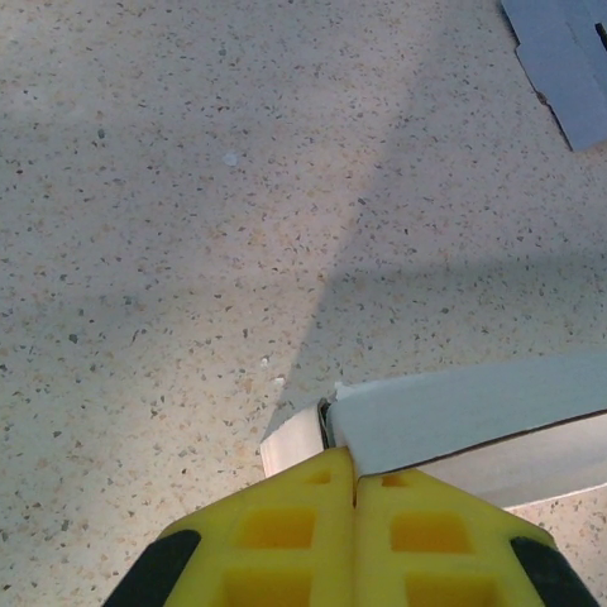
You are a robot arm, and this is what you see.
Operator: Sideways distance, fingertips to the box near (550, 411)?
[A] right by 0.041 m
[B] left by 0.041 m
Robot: A
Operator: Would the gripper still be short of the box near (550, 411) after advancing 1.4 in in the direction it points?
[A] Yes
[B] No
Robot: B
